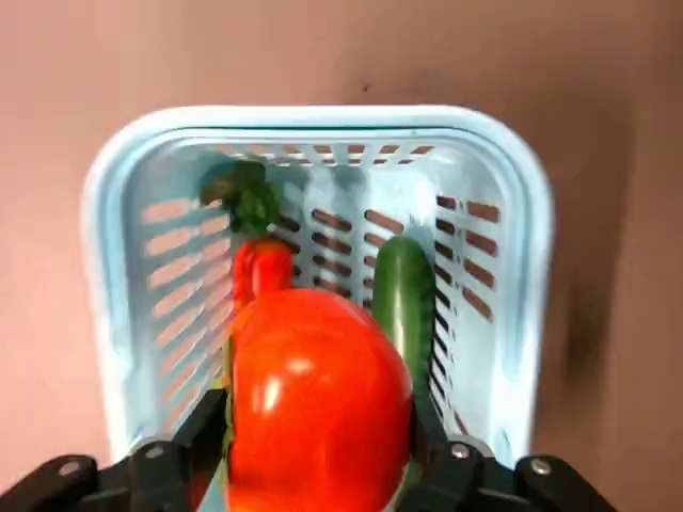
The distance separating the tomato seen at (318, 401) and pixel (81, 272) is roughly 30 centimetres.
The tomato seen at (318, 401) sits 13 centimetres from the camera.
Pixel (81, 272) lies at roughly 34 centimetres from the camera.
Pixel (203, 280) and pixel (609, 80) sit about 32 centimetres from each other.
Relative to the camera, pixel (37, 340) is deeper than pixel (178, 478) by 26 centimetres.
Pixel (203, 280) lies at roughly 26 centimetres from the camera.
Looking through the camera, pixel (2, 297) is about 35 centimetres away.
